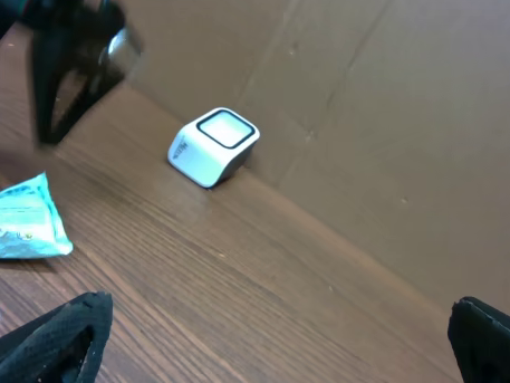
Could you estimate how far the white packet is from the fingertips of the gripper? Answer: Approx. 27.2cm
